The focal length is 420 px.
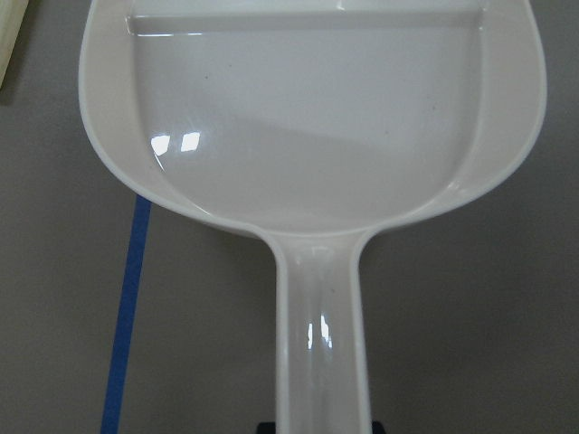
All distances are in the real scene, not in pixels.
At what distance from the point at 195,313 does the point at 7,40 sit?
226 millimetres

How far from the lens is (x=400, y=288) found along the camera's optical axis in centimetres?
27.4

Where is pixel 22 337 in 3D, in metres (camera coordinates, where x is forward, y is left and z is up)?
(0.250, 0.159, -0.070)

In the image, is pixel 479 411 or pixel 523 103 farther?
pixel 479 411

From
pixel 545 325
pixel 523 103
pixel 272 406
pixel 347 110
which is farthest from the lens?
pixel 545 325

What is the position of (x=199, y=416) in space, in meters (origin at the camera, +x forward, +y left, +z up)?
(0.249, 0.054, -0.117)

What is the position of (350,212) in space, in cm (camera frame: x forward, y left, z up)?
(21.1, -3.0, 0.4)

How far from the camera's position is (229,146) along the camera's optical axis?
0.738 feet

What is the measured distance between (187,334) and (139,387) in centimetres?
4.0

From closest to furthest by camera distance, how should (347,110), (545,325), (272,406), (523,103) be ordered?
(523,103) < (347,110) < (272,406) < (545,325)

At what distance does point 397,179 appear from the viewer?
0.713 ft

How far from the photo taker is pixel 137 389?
0.817 feet

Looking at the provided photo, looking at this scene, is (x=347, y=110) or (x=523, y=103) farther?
(x=347, y=110)

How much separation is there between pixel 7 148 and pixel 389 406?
0.959ft

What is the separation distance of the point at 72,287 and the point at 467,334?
250 mm

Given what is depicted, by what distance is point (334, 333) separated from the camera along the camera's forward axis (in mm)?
145

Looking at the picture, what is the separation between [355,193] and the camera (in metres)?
0.216

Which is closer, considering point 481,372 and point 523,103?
point 523,103

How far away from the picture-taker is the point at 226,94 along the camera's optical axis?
0.762 ft

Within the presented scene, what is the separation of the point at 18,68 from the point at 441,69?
27.2 centimetres

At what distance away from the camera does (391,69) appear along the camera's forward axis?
235 millimetres

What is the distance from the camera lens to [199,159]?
0.727 ft

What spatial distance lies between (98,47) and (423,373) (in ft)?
0.858
